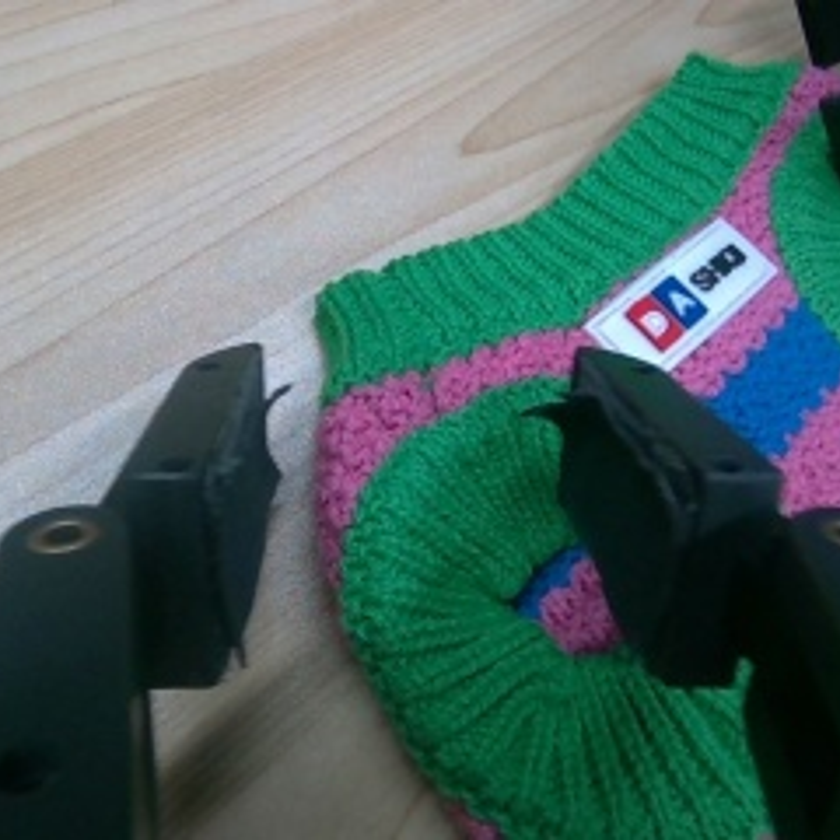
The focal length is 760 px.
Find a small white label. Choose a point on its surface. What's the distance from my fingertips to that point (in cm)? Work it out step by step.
Where the fingertips would meet: pixel (432, 433), depth ≈ 11.2 cm
Small white label: pixel (687, 295), depth ≈ 12.6 cm
Forward = object depth - fingertip depth = 12.6 - 11.2 = 1.4 cm
Right of the fingertips ≈ 4.4 cm
Down from the fingertips ≈ -2.3 cm
Distance = √(forward² + right² + down²) = √(1.4² + 4.4² + (-2.3)²) = 5.2 cm
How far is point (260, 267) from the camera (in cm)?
12.7
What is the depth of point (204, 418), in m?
0.083
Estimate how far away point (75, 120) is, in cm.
13.4
